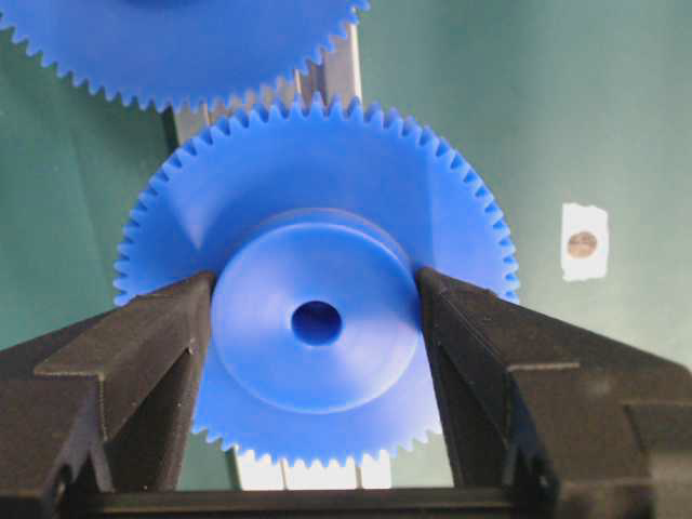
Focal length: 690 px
Given the surface at (676, 224) and the surface at (541, 417), return the one farther from the camera.

The surface at (676, 224).

Is the surface at (635, 57) farther from the camera than the surface at (147, 414), or is it the other way around?

The surface at (635, 57).

Work out how far the surface at (104, 190) is from the camera's viewpoint. [metres]

0.267 m.

